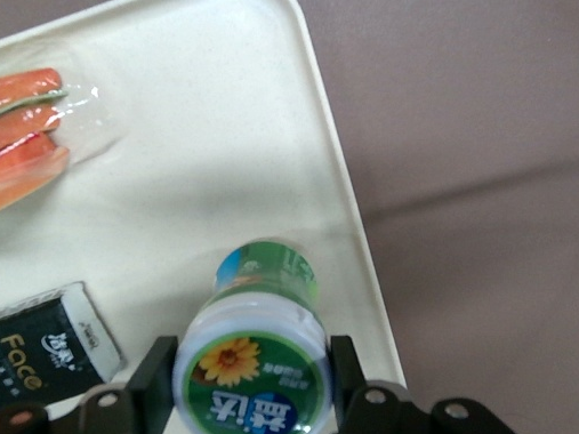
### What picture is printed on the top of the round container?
A yellow-orange flower is printed on it.

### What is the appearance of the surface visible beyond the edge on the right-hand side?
It is a plain greyish-brown surface with a faint dark crease or shadow running across it.

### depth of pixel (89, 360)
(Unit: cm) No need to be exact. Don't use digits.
twenty-two centimetres

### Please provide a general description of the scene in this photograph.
A cream tray holds a white container with a green lid label, a black packet with pale ends, and some orange items in clear plastic wrapping. Black gripper jaws at the bottom of the view are positioned on either side of the container. A plain greyish-brown surface is visible to the right.

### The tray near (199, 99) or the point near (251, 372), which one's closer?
the point near (251, 372)

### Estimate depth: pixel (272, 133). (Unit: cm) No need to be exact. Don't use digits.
twenty-two centimetres

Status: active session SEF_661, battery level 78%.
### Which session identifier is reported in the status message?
The reported session identifier is SEF_661.

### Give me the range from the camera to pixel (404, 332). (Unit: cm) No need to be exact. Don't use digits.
twenty-five centimetres

